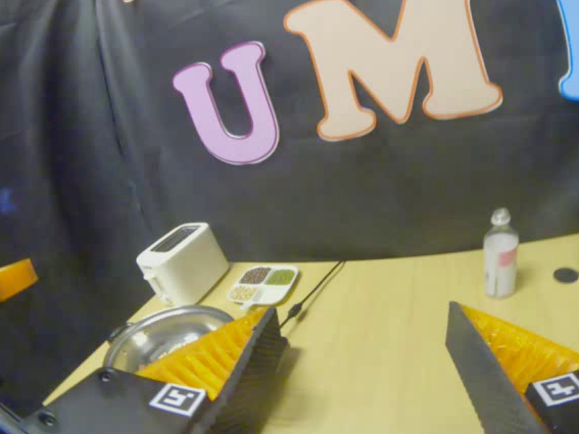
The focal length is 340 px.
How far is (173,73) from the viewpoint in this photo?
736 millimetres

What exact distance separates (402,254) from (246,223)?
41.3 cm

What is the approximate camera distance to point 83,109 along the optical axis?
3.132ft

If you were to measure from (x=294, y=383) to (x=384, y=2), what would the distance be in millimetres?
797

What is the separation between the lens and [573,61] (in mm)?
392

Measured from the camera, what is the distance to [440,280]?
24.91 inches

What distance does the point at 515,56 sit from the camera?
0.442 metres

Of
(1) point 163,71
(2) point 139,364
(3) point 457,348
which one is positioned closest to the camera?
(3) point 457,348

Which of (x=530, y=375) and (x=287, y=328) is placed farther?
(x=287, y=328)

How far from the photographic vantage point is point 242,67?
25.52 inches

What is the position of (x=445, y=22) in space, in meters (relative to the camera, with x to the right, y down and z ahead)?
(0.274, -0.405, 0.457)

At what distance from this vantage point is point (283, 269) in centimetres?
83.9

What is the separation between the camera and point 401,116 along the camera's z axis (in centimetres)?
58.5

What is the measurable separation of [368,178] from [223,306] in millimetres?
488

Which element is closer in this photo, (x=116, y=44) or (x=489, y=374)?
(x=489, y=374)

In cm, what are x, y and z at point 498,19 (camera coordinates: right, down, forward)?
(37.5, -41.6, 41.6)

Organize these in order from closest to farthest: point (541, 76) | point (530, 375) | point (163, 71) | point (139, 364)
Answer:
point (530, 375)
point (541, 76)
point (139, 364)
point (163, 71)

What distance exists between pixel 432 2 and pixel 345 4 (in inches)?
6.67

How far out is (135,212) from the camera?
1.164m

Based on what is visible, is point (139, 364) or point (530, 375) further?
point (139, 364)

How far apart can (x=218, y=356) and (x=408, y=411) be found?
0.404 metres

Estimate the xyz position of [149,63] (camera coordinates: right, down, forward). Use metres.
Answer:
(-0.410, -0.450, 0.759)

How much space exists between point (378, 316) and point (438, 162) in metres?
0.372
